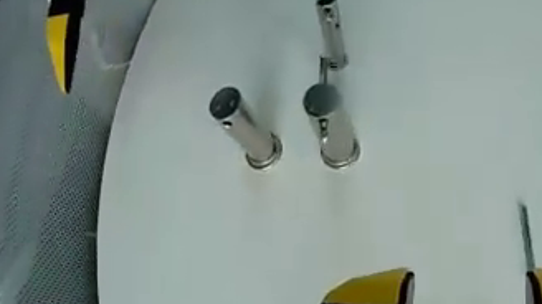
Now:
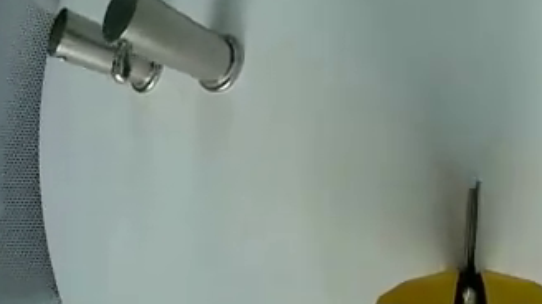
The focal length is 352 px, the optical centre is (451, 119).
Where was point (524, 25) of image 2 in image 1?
[530, 121]
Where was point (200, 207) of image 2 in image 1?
[329, 250]
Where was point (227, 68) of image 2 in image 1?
[351, 152]
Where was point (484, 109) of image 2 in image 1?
[517, 169]
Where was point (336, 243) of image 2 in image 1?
[442, 258]
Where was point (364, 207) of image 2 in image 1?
[458, 232]
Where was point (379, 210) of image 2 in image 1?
[467, 233]
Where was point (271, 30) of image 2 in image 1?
[377, 130]
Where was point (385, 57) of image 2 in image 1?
[457, 145]
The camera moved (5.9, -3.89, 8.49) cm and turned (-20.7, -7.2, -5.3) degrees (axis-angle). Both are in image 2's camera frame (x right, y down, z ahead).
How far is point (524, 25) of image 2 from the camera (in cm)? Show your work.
Same point in image 1: (530, 121)
Lens distortion: small
Without the rotation = (530, 121) rotated by (20.7, 7.2, 5.3) degrees = (591, -4)
Shift in x = 591 − 524 = 67 px
Pixels from centre = 591 − 451 = 140 px
Depth = (focal length × move right − pixels from centre × move ahead) ÷ shift = (352 × 5.9 − 140 × 8.49) ÷ 67 = (2076.8 − 1188.6) ÷ 67 = 888.2 ÷ 67 = 13.3 cm
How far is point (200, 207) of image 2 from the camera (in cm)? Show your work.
Same point in image 1: (329, 250)
Lens distortion: too large to triangulate
Depth ≈ 11.9 cm
